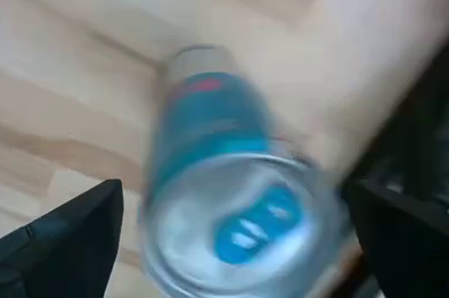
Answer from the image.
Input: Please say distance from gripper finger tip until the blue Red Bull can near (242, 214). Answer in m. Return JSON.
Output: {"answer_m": 0.017}
